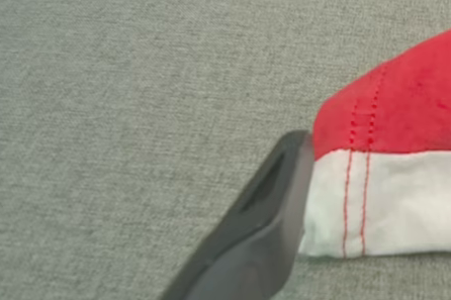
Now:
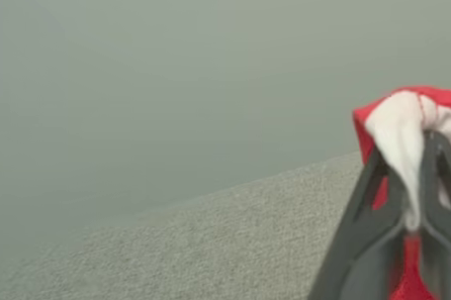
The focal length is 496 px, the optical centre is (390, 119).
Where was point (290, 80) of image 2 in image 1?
out of view
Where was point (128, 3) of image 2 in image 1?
out of view
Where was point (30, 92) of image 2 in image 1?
out of view
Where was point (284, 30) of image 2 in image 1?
out of view
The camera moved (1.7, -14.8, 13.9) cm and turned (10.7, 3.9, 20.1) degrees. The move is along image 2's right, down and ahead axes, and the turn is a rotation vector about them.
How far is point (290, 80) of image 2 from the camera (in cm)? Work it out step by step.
Match in image 1: out of view, so can't triangulate
Estimated depth ≈ 51.2 cm
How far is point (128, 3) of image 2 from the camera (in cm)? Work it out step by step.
Match in image 1: out of view, so can't triangulate
Estimated depth ≈ 44.1 cm
